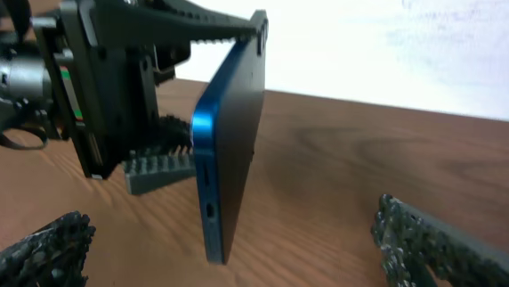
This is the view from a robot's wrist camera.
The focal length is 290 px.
Prompt: Where does the phone lie vertically with respect to the gripper's line of approach, according to the wrist camera in inches?
Response: up by 1.3 in

Prompt: What distance is the phone from the camera at in inches?
Response: ~4.0 in

